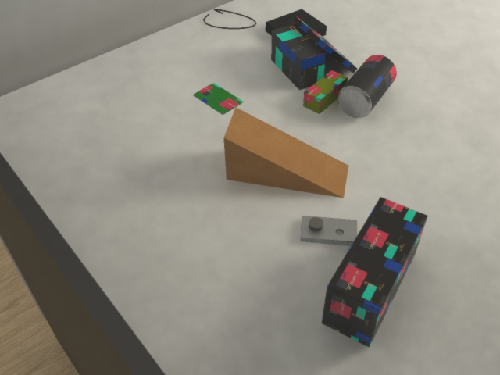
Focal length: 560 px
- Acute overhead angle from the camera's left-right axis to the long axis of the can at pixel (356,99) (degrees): 58
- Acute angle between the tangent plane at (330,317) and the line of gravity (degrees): 0
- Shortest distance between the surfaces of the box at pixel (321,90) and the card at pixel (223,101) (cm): 11
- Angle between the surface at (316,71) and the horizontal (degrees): 90
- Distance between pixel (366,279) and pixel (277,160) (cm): 27
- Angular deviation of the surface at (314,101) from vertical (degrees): 1
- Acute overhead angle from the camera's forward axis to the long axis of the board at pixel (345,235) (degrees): 82
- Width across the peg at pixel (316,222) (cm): 2
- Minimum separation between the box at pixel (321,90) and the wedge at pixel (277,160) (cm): 12
